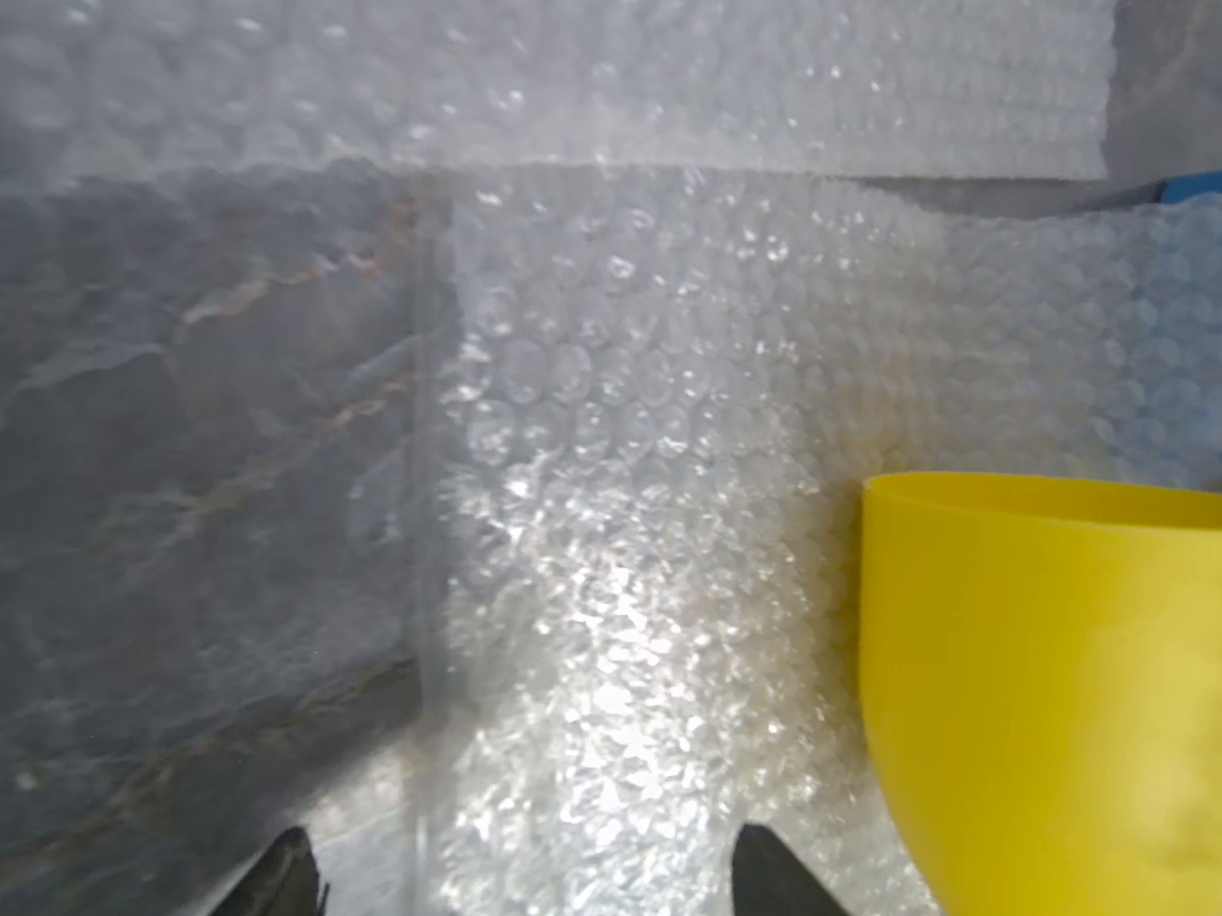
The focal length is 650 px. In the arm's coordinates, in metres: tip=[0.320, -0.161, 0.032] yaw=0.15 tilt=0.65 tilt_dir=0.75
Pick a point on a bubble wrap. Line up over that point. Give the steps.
Bubble wrap: pixel (869, 32)
Spot straight below the gripper: (444, 761)
Gap right in the picture ~ 0.109 m
Gap up in the picture ~ 0.140 m
Picture right, in the arm's axes = (cos(yaw), sin(yaw)) = (cos(0.15), sin(0.15)) = (0.989, 0.149)
Picture up, in the arm's axes = (-sin(yaw), cos(yaw)) = (-0.149, 0.989)
Move = gap right * picture right + gap up * picture up = 0.109 * (0.989, 0.149) + 0.140 * (-0.149, 0.989) = (0.087, 0.155) m
Goal = tip + move = (0.320, -0.161) + (0.087, 0.155) = (0.407, -0.006) m
Distance to move = sqrt(0.087**2 + 0.155**2) = 0.178 m
Lined up before moving (within 0.02 m)? 0.178 >= 0.02, so no
